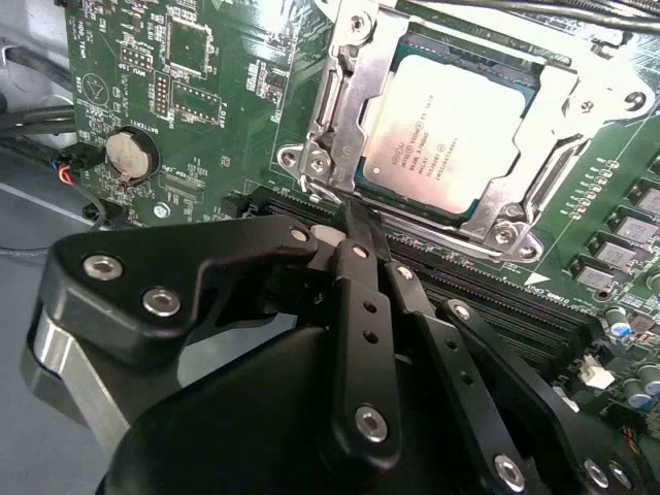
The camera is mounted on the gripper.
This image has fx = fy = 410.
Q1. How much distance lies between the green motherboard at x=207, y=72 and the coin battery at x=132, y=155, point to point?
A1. 5.0 centimetres

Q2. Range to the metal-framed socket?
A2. 13.4 centimetres

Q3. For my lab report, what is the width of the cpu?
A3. 4.5 centimetres

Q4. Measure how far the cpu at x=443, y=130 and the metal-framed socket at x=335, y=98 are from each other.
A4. 3.7 centimetres

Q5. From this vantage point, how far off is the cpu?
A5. 12.8 centimetres

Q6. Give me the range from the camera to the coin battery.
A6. 16.8 centimetres

